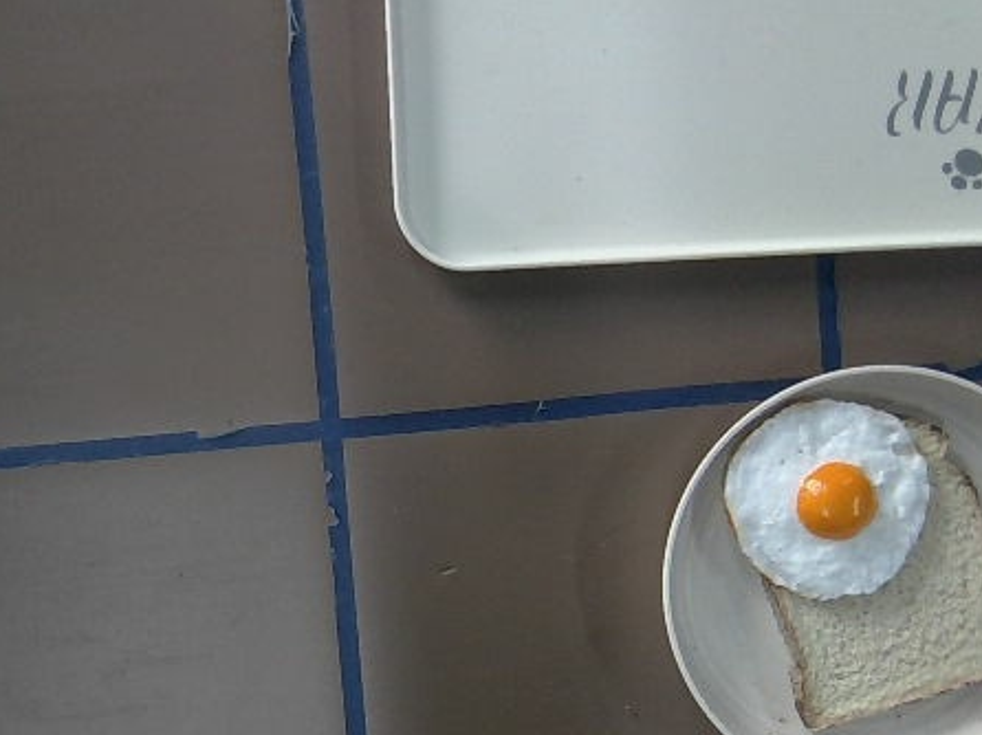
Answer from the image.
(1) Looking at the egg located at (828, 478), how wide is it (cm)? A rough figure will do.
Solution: 9 centimeters
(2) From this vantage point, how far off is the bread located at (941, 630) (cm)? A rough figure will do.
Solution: 47 centimeters
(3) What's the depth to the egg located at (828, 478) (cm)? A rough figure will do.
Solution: 45 centimeters
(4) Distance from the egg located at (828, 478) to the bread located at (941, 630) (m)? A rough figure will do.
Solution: 0.09 meters
